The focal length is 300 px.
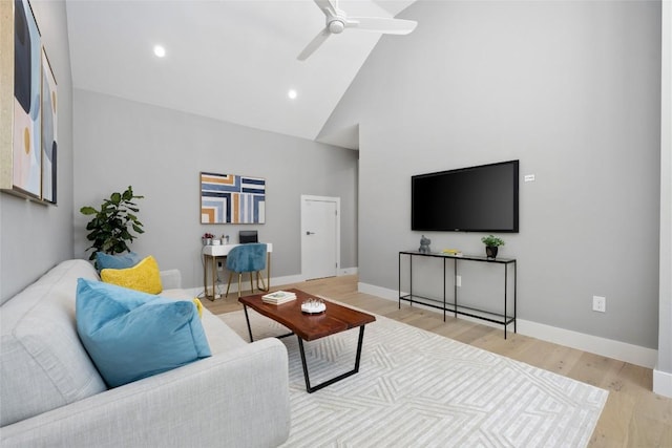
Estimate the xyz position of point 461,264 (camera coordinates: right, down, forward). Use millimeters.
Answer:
(1438, 469, 3422)

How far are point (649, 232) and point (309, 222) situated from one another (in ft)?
14.7

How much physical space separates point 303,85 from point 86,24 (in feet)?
8.45

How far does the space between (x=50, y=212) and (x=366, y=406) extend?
91.9 inches

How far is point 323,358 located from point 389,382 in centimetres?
57

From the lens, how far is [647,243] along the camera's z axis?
2275 millimetres

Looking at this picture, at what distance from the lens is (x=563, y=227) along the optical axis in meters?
2.67

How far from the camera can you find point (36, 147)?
4.54ft

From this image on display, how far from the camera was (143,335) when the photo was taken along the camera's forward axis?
37.0 inches

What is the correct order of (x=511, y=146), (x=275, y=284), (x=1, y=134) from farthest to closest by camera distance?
(x=275, y=284)
(x=511, y=146)
(x=1, y=134)

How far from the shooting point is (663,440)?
4.98ft

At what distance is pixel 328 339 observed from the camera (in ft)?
8.99

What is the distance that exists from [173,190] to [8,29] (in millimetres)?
3488

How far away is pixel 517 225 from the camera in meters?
2.95

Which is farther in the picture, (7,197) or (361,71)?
(361,71)

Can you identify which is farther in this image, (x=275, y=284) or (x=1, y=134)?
(x=275, y=284)

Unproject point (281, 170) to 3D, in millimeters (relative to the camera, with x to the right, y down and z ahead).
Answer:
(-957, -948, 5285)

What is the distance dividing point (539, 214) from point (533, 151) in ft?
1.97

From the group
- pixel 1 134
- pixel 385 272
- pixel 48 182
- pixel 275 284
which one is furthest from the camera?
pixel 275 284

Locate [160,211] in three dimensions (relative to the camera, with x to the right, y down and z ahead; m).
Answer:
(-2.43, -0.17, 4.13)

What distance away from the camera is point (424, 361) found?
233 centimetres

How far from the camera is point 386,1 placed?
3.91 meters

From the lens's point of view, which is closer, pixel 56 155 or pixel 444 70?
pixel 56 155
